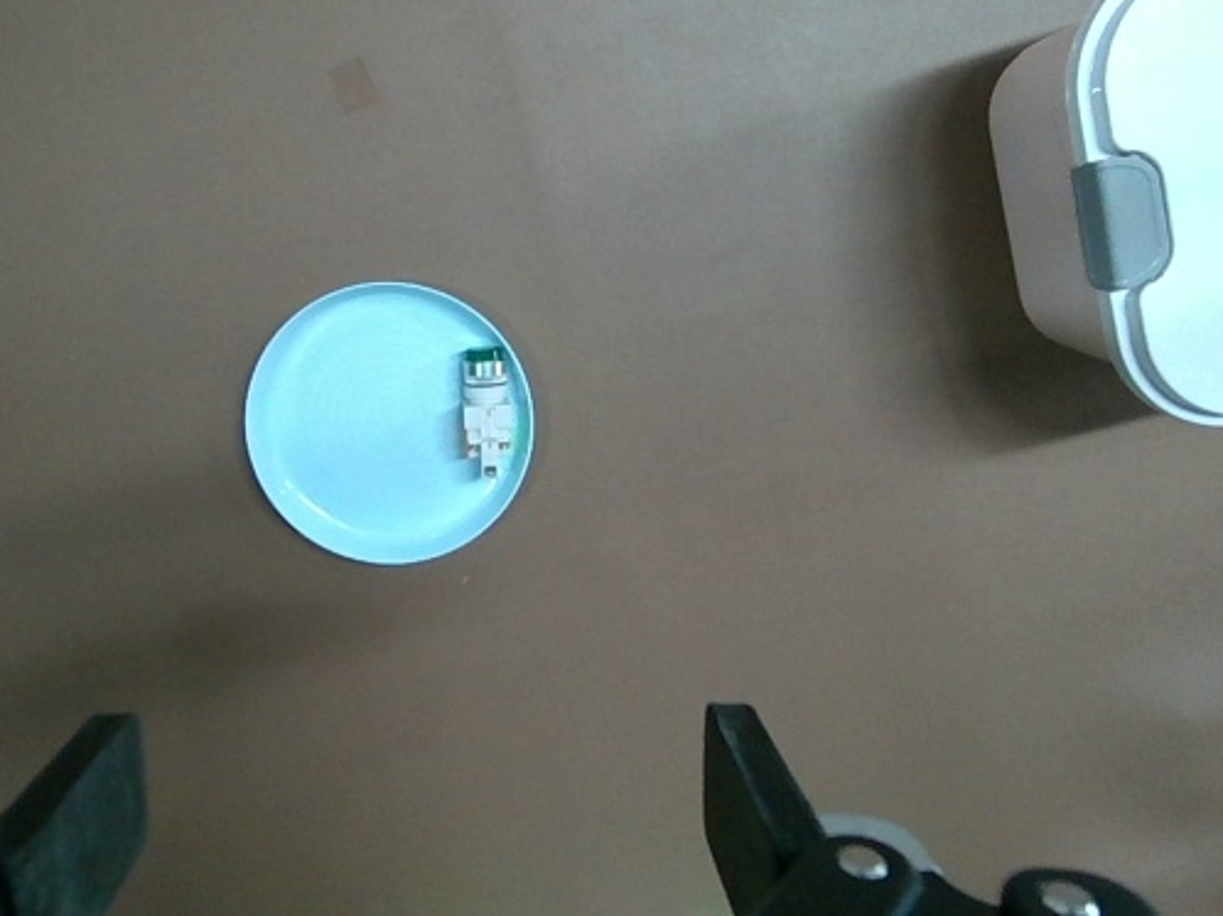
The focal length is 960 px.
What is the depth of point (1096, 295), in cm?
47.6
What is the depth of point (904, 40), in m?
0.591
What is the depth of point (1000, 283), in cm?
61.5
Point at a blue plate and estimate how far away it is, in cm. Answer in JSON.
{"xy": [352, 396], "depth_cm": 62.1}
